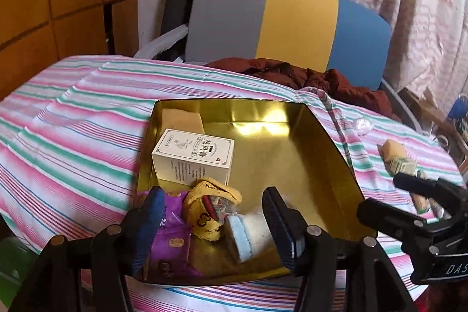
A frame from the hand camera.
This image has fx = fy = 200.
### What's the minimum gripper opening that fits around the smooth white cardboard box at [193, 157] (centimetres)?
About 9.6 centimetres.

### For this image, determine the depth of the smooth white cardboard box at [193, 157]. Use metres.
About 0.238 metres.

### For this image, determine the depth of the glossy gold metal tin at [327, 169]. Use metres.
About 0.286 metres.

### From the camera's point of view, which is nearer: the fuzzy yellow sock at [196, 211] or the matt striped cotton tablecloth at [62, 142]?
The fuzzy yellow sock.

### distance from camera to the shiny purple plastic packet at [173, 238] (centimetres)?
About 17.6 centimetres.

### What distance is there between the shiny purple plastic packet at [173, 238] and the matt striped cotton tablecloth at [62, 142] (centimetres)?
About 28.5 centimetres.

